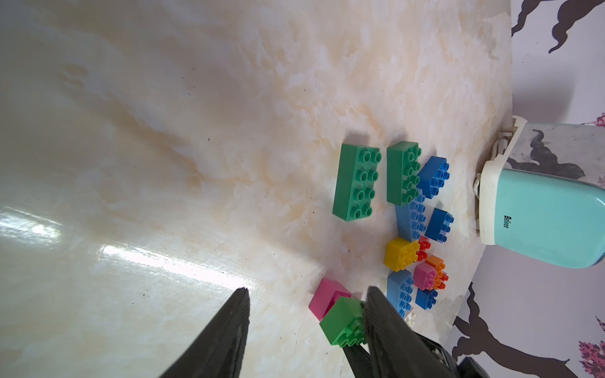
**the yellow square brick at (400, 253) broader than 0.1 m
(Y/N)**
N

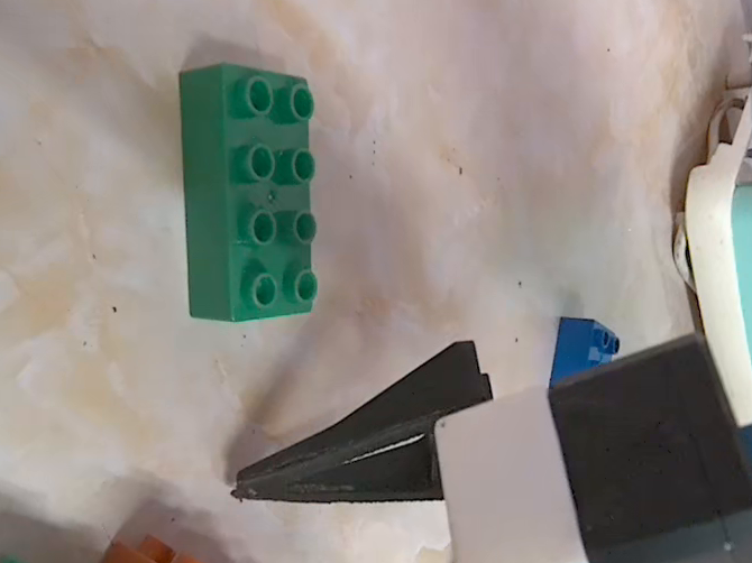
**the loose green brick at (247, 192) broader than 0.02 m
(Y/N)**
Y

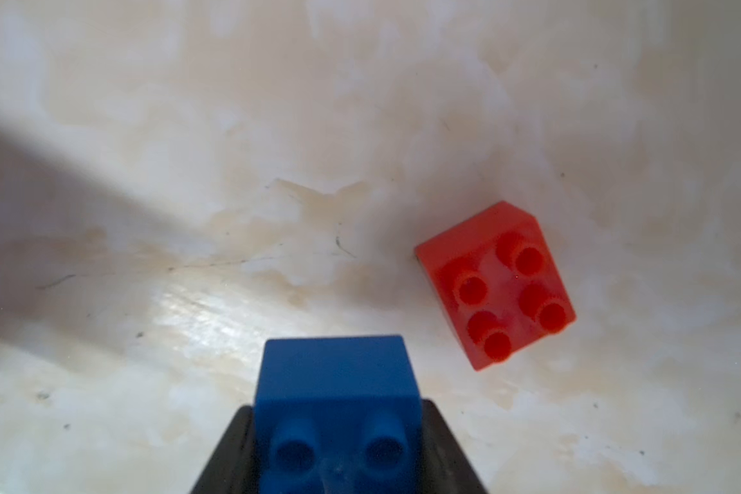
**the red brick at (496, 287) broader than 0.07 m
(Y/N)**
N

